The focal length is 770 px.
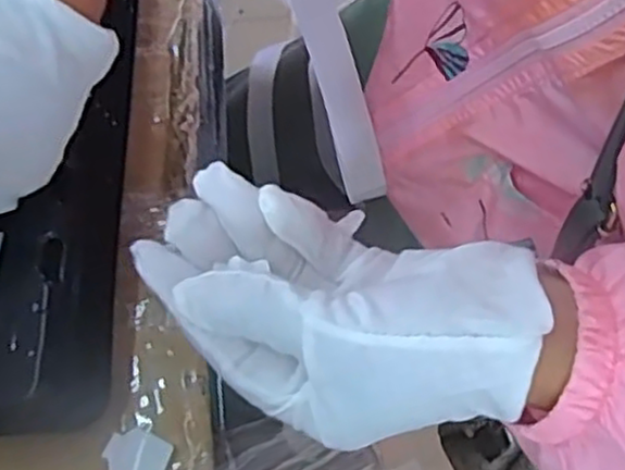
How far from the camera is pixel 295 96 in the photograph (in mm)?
613

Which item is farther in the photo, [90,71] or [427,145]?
[427,145]

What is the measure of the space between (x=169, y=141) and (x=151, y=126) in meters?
0.01

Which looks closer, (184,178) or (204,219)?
(204,219)

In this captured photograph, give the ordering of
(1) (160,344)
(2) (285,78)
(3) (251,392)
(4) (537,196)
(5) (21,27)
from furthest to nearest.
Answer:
(2) (285,78)
(4) (537,196)
(1) (160,344)
(3) (251,392)
(5) (21,27)

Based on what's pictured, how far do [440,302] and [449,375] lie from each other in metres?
0.02

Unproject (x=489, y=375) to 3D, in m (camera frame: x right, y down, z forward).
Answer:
(0.054, 0.043, 0.228)

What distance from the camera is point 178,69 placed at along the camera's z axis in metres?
0.34

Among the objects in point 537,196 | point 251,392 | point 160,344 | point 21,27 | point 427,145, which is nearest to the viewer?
point 21,27

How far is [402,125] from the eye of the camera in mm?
400

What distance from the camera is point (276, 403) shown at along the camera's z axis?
26.0 centimetres

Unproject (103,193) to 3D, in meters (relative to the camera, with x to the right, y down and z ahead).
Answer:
(-0.081, -0.017, 0.319)

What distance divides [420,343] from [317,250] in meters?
0.06

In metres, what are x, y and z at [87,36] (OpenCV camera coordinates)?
(-0.066, -0.060, 0.241)

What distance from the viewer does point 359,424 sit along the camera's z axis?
0.25 metres

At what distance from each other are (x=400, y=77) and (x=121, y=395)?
0.20 meters

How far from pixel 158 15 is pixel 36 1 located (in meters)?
0.12

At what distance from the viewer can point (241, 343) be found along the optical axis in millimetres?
262

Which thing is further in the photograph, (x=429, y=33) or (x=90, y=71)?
(x=429, y=33)

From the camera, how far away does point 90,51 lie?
245 millimetres

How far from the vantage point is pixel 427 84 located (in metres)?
0.39

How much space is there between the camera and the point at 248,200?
0.26 meters

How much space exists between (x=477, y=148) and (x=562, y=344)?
0.504 feet
